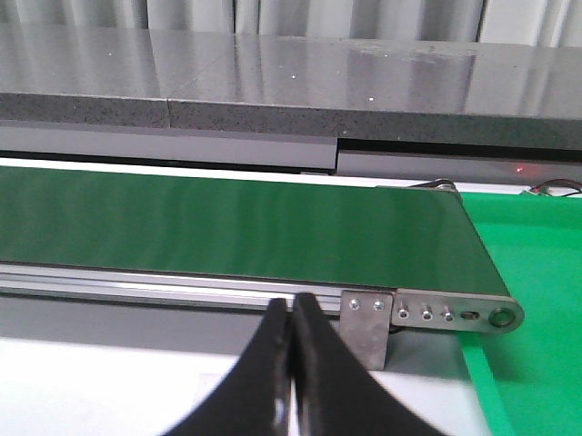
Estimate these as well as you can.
closer to viewer the point at (360, 351) vs the point at (99, 153): The point at (360, 351)
farther of the point at (66, 349) and the point at (18, 411): The point at (66, 349)
viewer distance to the point at (7, 340): 13 inches
the point at (360, 351) → the point at (443, 258) length: 3 inches
distance from camera to the point at (443, 258): 12 inches
the point at (510, 265) z-depth: 16 inches
measured distance the point at (66, 349) to the point at (99, 153): 13 inches
